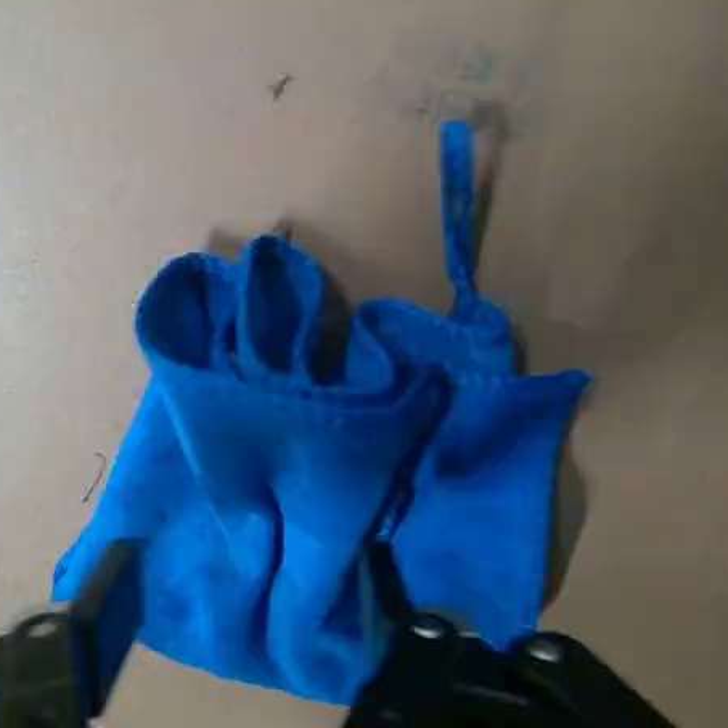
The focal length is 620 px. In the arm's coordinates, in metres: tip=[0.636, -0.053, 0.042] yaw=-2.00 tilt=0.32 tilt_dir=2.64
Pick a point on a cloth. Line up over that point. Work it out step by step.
Cloth: at (301, 441)
Going straight down, the gripper lands at: (255, 546)
Gap right in the picture ≈ 0.011 m
Gap up in the picture ≈ 0.036 m
Picture right, in the arm's axes = (cos(yaw), sin(yaw)) = (cos(-2.00), sin(-2.00)) = (-0.416, -0.909)
Picture up, in the arm's axes = (-sin(yaw), cos(yaw)) = (0.909, -0.416)
Move = gap right × picture right + gap up × picture up = 0.011 × (-0.416, -0.909) + 0.036 × (0.909, -0.416) = (0.028, -0.025) m
New position = tip + move = (0.636, -0.053) + (0.028, -0.025) = (0.664, -0.078) m
Distance to move = √(0.028² + (-0.025)²) = 0.038 m
Already lined up (within 0.02 m)? 0.038 ≥ 0.02, so no
